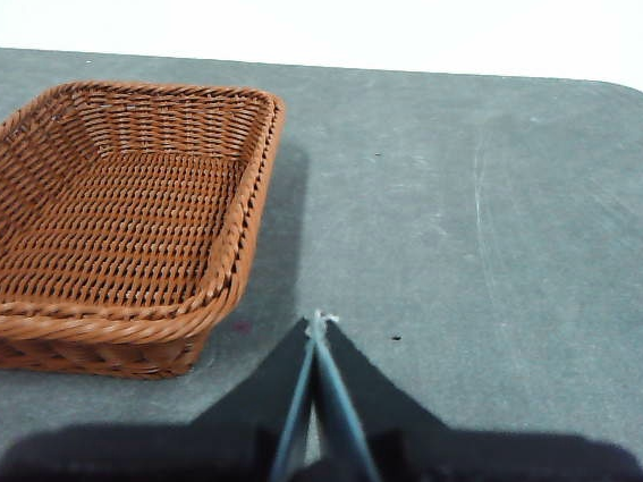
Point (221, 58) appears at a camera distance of 27.8 in.
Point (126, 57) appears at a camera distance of 27.2 in.
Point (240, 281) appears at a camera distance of 9.0 in.
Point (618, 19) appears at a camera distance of 25.6 in.
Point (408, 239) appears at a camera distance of 14.7 in.
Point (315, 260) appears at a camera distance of 13.6 in.
